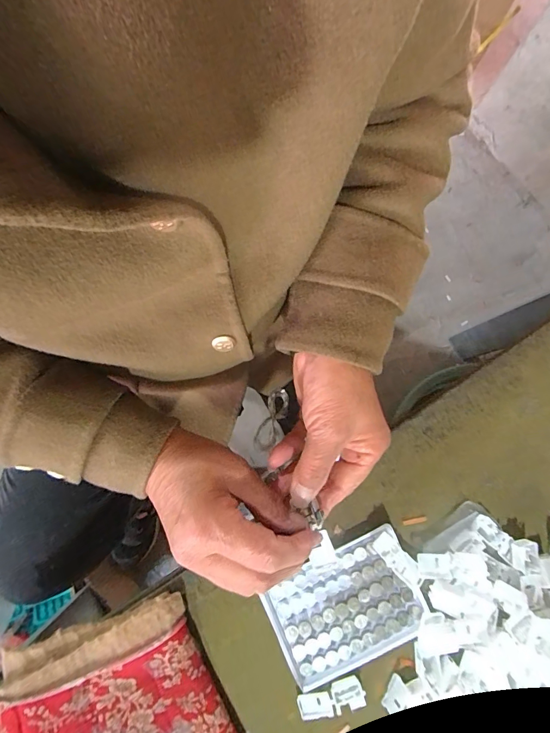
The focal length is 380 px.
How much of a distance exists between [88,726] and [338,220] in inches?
16.71

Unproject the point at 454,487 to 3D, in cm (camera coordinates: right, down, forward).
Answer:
(16.6, 11.1, 34.7)

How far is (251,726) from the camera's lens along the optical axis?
31.2 centimetres

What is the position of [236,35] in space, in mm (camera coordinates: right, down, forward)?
(-15, -129, 146)

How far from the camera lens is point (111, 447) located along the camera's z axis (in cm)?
25.3

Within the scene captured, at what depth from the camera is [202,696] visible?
0.301m

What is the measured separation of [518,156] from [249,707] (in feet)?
4.518

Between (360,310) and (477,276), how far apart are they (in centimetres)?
105.3

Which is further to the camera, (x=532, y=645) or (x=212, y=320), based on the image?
(x=532, y=645)

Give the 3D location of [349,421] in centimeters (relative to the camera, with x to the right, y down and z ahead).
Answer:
(4.9, 3.6, 25.0)

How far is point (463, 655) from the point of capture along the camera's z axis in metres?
0.317

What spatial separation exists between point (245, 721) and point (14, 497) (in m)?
0.301

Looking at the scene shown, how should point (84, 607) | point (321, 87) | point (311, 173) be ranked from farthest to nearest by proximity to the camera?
point (84, 607) > point (311, 173) > point (321, 87)

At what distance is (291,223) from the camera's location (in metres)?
0.226

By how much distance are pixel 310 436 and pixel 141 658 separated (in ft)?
0.757

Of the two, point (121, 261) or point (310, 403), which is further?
point (310, 403)

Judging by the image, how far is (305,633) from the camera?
0.320 m

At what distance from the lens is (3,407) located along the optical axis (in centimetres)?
25.3

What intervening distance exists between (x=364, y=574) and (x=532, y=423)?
0.695ft

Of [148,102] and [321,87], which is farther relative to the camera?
[321,87]

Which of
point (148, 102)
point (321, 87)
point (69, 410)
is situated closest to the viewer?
point (148, 102)

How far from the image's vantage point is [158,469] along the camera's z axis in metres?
0.251

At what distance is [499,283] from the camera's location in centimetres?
109.5
